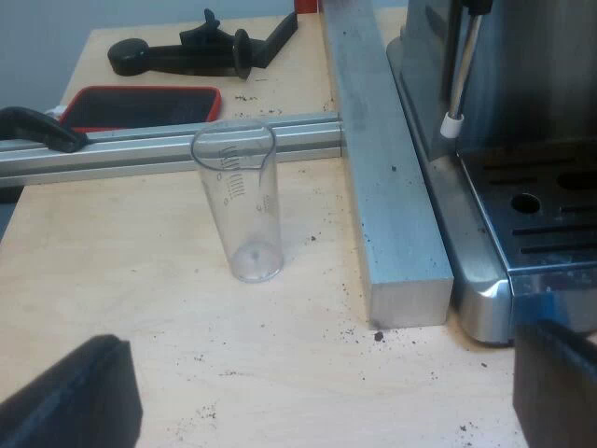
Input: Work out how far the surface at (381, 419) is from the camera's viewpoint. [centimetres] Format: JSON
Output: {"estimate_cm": 33}
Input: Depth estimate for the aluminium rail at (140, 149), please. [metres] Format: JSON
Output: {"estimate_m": 0.48}
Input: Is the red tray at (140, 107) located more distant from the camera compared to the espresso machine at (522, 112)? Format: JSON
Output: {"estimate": true}
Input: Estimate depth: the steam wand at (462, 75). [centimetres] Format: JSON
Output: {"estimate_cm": 35}
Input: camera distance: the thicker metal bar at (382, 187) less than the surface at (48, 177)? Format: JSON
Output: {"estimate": true}
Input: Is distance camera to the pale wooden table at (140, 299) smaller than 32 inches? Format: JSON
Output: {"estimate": true}
